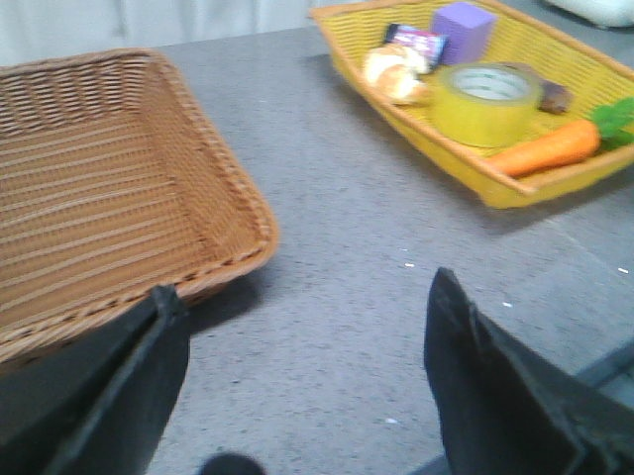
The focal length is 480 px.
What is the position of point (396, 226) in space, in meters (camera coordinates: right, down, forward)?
(0.071, 0.010, 0.439)

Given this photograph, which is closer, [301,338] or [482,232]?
[301,338]

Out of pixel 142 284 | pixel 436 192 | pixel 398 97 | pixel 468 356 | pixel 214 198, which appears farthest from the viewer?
pixel 398 97

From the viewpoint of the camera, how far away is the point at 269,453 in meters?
0.286

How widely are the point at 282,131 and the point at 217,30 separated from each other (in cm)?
27.0

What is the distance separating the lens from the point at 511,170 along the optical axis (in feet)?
1.531

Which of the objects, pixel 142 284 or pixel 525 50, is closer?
pixel 142 284

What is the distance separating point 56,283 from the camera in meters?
0.353

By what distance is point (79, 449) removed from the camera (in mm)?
68

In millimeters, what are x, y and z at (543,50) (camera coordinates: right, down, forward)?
(290, -212, 630)

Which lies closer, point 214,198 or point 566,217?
point 214,198

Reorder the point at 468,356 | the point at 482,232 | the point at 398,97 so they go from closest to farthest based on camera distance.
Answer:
the point at 468,356 → the point at 482,232 → the point at 398,97

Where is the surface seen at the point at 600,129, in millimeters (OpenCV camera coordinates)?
(290, -89, 502)

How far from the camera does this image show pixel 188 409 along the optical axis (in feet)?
0.992

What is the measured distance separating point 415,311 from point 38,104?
0.416 meters

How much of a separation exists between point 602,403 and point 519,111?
0.483 meters

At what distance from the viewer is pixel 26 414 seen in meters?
0.063

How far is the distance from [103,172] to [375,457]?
0.337 m

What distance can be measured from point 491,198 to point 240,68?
38.7cm

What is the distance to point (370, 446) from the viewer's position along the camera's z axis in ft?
0.958

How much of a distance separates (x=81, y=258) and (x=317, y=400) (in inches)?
8.16

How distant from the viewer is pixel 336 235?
42.6 centimetres

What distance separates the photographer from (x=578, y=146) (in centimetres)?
48.1
